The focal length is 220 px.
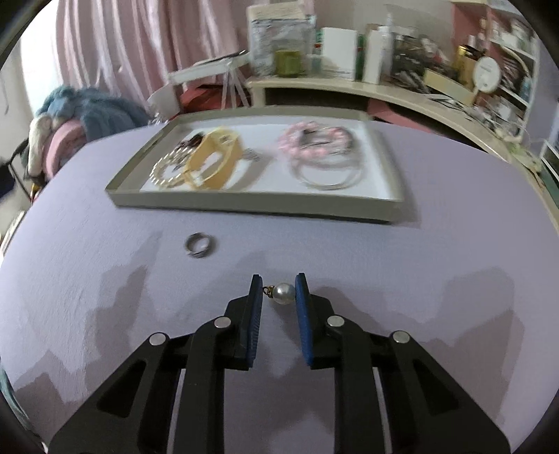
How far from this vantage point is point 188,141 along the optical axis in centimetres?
26.6

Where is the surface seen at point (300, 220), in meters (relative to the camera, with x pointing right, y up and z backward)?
(0.017, 0.005, -0.172)

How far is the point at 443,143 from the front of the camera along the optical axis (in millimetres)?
260

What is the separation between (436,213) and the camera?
16.8cm

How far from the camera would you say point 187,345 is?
0.226ft

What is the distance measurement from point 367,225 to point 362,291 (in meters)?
0.06

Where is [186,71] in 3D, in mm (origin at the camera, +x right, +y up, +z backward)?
(-279, 467, -476)

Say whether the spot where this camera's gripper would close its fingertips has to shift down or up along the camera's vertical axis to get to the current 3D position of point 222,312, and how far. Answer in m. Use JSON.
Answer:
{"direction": "down", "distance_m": 0.018}

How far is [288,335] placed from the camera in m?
0.12

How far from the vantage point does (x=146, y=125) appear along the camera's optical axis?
3.062ft

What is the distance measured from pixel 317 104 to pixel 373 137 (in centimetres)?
46.8

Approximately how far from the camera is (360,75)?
0.55 meters

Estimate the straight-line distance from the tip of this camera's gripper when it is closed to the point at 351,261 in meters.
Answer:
0.05

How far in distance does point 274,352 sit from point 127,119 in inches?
47.83

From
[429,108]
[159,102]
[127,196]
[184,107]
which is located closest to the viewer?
[127,196]

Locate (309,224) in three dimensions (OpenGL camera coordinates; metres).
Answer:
(0.024, 0.002, -0.168)

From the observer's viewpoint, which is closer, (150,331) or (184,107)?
(150,331)

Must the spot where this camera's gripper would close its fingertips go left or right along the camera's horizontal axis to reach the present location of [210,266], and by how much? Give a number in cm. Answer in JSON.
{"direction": "left", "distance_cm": 5.1}

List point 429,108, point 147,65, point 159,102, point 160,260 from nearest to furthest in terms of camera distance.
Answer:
point 160,260, point 429,108, point 159,102, point 147,65

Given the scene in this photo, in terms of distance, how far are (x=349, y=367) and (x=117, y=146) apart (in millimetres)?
507

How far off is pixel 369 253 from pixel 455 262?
0.08m

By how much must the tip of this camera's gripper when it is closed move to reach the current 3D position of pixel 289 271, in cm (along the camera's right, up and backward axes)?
(0.6, 0.6, -1.4)

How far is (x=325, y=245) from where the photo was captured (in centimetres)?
15.5

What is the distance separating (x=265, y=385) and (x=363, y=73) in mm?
795

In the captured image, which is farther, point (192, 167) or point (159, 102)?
point (159, 102)

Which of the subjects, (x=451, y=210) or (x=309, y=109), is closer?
(x=451, y=210)

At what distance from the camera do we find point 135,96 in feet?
2.73
